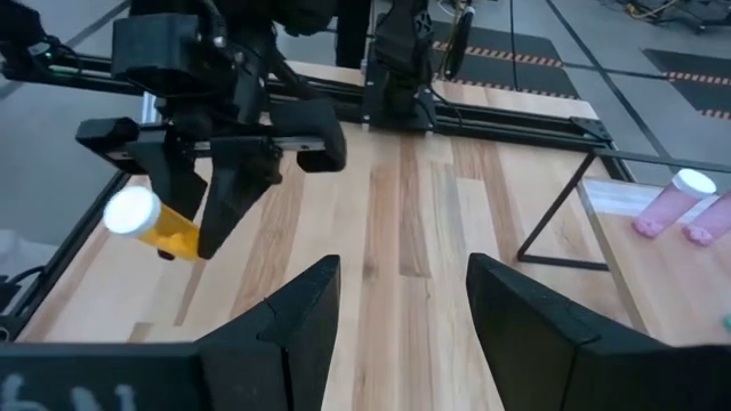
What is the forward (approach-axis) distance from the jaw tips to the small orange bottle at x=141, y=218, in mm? 74 mm.
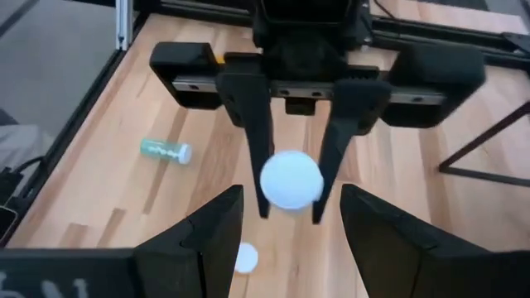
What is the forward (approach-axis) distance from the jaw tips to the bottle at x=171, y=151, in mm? 228 mm.
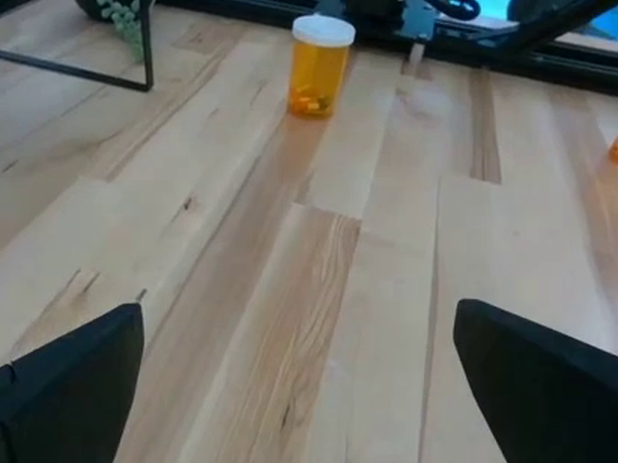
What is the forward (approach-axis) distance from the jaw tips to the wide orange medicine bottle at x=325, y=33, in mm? 280 mm.
